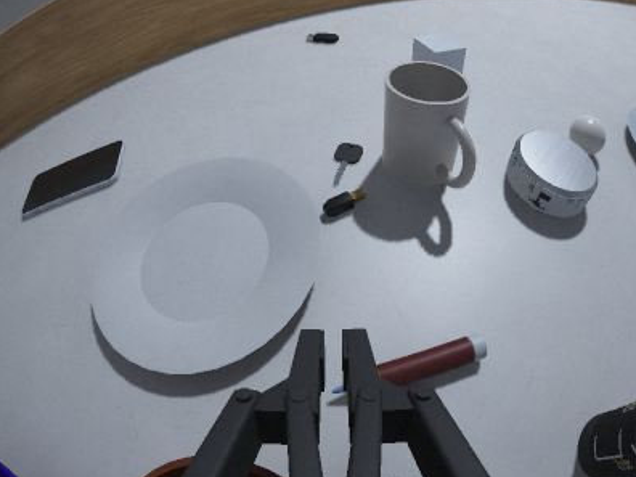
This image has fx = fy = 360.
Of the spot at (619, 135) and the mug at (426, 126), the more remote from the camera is the spot at (619, 135).
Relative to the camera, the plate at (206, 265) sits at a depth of 27.3 centimetres.
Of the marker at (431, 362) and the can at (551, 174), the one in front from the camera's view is the marker.
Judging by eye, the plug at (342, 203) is 28.5 centimetres from the camera.
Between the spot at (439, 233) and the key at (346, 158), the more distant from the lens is the key at (346, 158).
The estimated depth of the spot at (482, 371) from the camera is 20.8 centimetres.
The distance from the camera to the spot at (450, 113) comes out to 23.8 centimetres.
